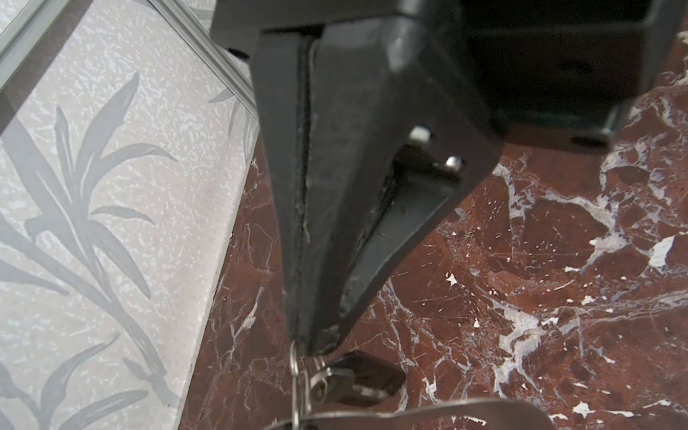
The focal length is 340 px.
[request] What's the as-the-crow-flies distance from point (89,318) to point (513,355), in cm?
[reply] 51.6
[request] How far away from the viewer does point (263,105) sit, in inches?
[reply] 3.5
